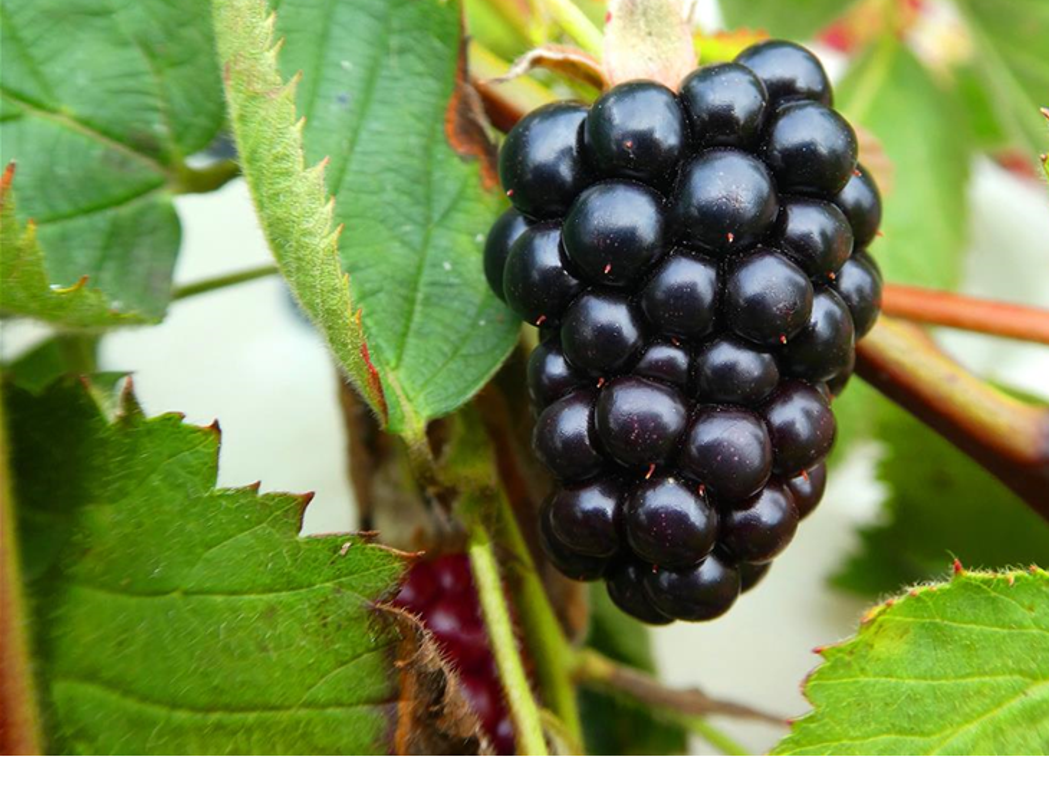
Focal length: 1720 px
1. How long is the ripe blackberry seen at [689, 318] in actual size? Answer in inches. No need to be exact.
1
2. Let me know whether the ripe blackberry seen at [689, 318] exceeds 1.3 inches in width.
No
